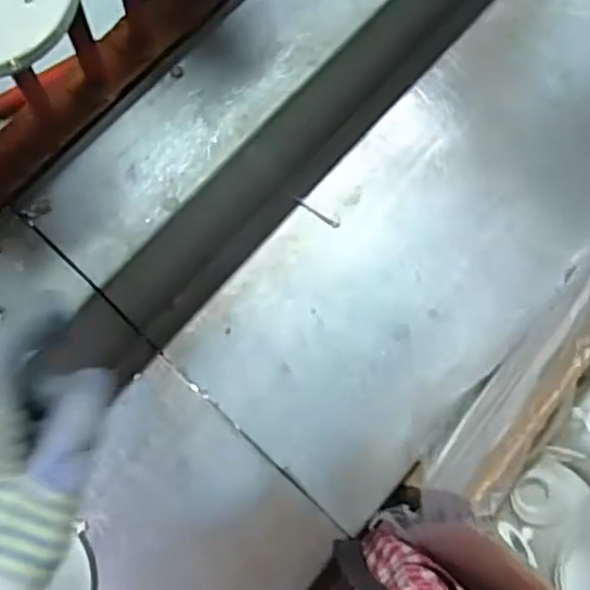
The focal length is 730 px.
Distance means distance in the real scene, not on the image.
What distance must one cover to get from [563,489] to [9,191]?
21.21 inches

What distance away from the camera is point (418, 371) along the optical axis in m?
0.728

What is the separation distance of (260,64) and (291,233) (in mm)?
206

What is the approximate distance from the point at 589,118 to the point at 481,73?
119mm

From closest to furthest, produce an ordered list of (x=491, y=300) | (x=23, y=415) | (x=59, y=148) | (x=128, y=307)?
(x=23, y=415) → (x=59, y=148) → (x=128, y=307) → (x=491, y=300)

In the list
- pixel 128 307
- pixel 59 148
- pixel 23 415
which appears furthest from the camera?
pixel 128 307

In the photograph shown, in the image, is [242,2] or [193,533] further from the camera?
[193,533]

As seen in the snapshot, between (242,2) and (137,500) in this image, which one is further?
(137,500)

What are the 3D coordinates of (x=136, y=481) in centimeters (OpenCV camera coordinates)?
(-14.8, 17.1, 69.2)

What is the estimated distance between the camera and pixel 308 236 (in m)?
0.743

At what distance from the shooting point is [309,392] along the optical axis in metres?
0.713

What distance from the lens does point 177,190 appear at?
561mm

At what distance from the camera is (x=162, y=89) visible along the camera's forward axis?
573mm

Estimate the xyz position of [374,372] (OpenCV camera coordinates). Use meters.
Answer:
(0.075, 0.072, 0.726)

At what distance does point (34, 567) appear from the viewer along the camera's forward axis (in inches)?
12.61

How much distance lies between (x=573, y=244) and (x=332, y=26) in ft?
1.122

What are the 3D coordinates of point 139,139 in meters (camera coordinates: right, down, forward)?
(-0.123, -0.123, 0.563)

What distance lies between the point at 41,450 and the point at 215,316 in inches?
15.95

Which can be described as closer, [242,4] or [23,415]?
[23,415]

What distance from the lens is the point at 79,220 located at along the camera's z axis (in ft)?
1.808

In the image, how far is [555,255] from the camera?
76.0 cm

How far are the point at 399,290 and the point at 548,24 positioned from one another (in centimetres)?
34.2

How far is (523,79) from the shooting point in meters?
0.783
